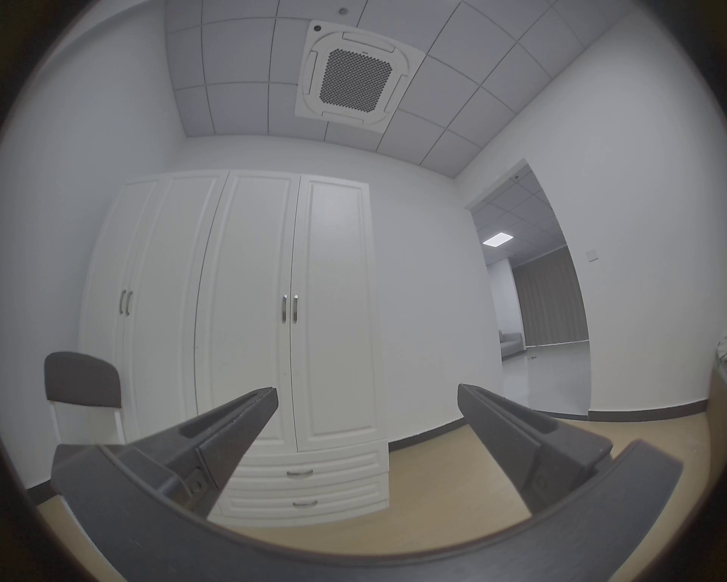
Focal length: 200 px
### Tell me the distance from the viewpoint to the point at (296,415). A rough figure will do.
69 cm.

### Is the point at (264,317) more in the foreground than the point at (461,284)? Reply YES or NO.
YES.

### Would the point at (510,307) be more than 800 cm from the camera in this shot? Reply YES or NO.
NO.

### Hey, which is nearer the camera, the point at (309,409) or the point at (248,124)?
The point at (309,409).

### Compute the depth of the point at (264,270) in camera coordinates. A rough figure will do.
79 cm.

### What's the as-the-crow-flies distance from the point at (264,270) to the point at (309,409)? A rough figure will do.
61 cm.

